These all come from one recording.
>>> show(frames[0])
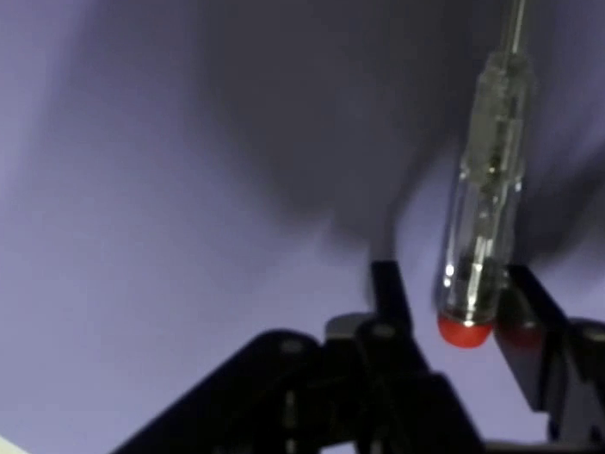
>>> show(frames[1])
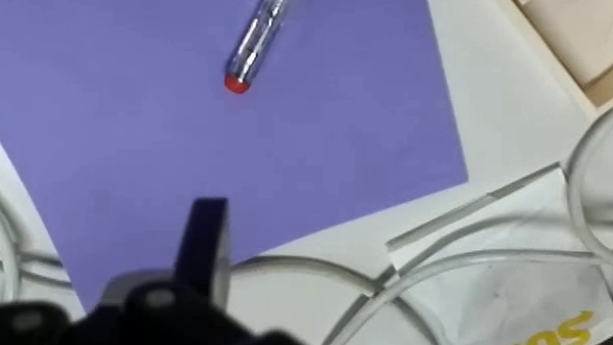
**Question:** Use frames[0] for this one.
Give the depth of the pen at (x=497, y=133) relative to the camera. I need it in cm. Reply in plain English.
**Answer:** It's roughly 15.0 cm from the lens.

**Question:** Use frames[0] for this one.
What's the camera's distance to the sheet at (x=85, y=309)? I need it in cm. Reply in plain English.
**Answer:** Maybe 19.3 cm.

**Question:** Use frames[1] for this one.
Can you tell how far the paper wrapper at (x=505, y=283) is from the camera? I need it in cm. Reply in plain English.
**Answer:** The camera is 51.4 cm from the paper wrapper at (x=505, y=283).

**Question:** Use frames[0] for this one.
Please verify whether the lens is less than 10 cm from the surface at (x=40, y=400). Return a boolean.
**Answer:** false

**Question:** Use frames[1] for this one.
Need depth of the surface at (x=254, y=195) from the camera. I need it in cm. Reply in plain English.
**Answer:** About 47.1 cm from the camera.

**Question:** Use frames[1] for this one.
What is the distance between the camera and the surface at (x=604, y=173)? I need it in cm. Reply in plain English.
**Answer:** Close to 49.4 cm.

